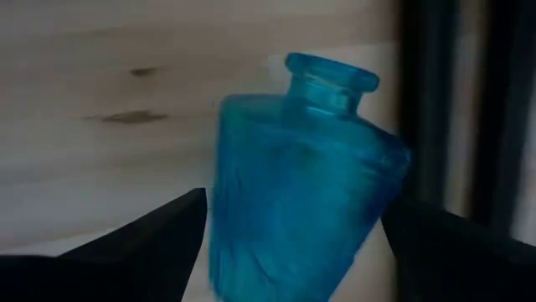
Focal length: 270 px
- In the wrist camera image, does the gripper need to move up or down to point straight at the blue vase at [302, 181]?
- up
